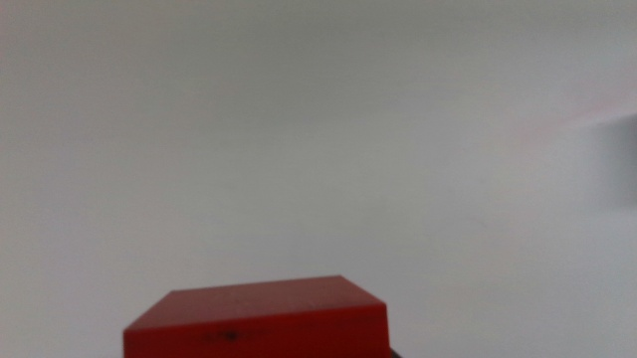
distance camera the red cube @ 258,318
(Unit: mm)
136 mm
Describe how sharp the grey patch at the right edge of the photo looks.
It is very blurry, with soft, smeared edges.
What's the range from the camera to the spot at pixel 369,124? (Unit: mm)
221 mm
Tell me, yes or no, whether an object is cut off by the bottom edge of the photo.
Yes, a red block-like object is cut off by the bottom edge.
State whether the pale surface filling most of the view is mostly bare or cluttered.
Mostly bare
